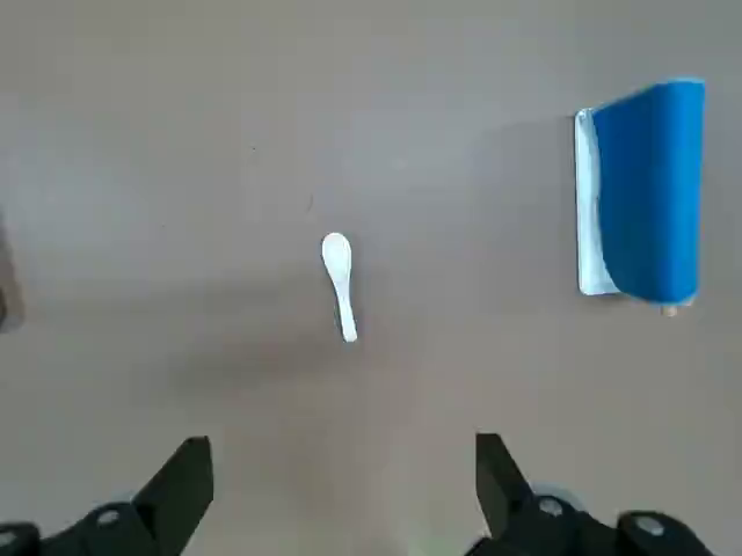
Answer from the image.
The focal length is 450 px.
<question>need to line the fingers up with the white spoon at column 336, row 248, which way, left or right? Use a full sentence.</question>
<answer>Compared with the jaws, the white spoon at column 336, row 248 is off to the left.</answer>
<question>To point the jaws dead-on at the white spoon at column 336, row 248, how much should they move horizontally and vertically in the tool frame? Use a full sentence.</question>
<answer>To line the gripper up with the white spoon at column 336, row 248 in its own frame, it should move 3.9cm to the left and 4.6cm up.</answer>
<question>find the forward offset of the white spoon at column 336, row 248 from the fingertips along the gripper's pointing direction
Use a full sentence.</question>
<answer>The white spoon at column 336, row 248 lies ahead of the gripper tips, along the gripper axis, by 42.6cm.</answer>
